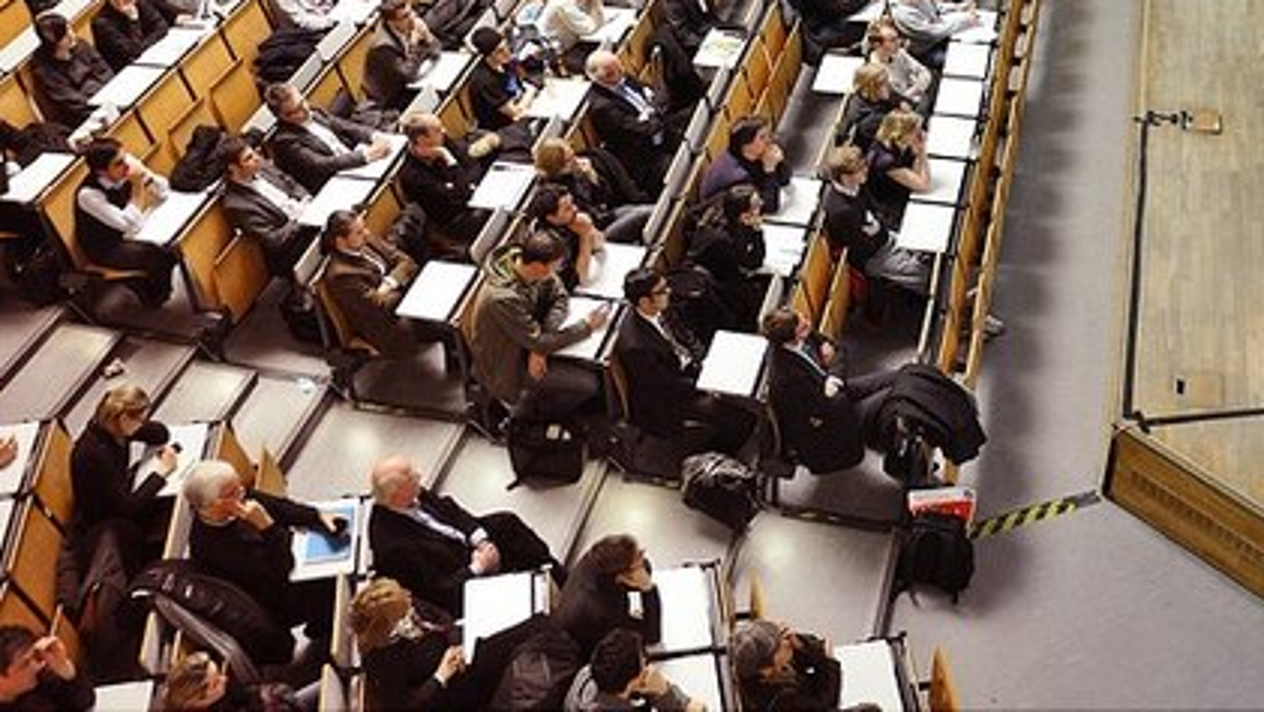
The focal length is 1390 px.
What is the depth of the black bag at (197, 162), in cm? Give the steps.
Opposite edges: (221, 127), (186, 192)
Actual size ≈ 34.9 cm
Size in the image = √((221 − 186)² + (192 − 127)²) = 74 px
Distance from the camera = focal length × actual size ÷ size in the image = 1390 × 34.9 ÷ 74 = 655.6 cm
